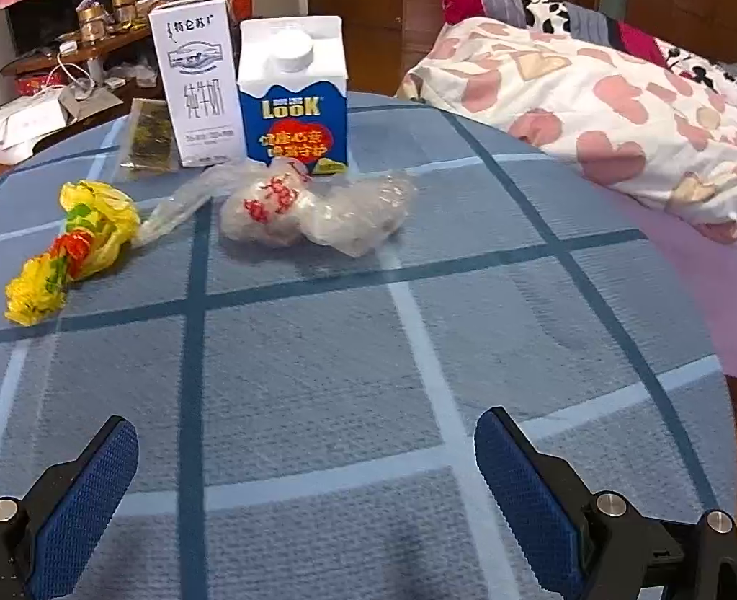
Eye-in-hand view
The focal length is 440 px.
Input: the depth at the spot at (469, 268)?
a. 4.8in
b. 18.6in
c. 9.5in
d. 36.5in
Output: c
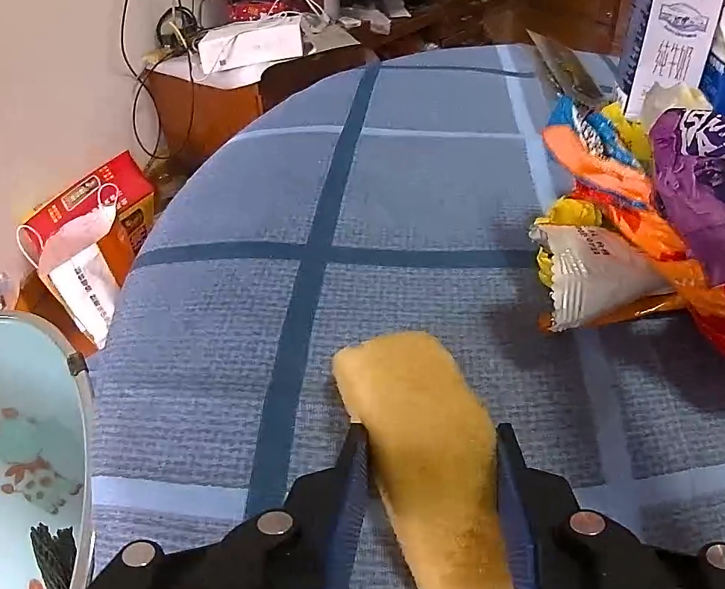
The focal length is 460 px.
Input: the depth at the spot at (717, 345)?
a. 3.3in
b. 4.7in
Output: b
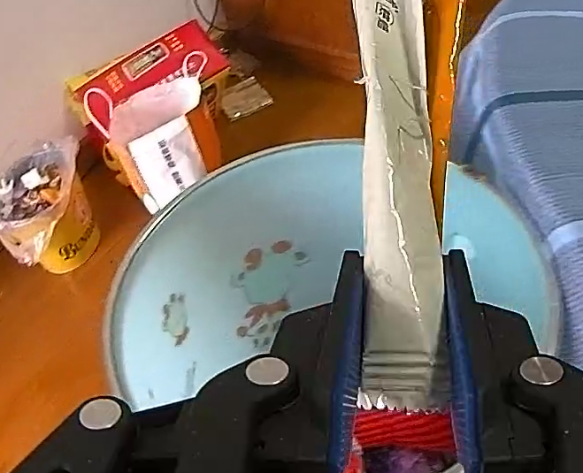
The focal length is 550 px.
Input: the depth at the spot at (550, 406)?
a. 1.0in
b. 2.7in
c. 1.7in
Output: b
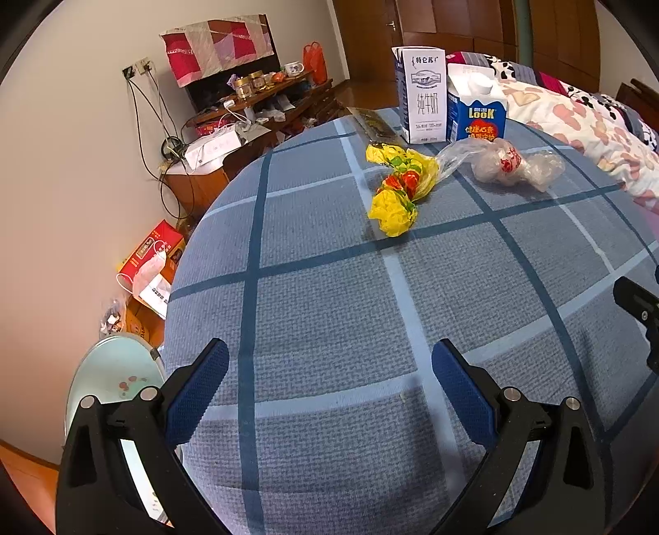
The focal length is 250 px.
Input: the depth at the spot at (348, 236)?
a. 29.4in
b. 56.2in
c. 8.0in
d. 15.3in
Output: c
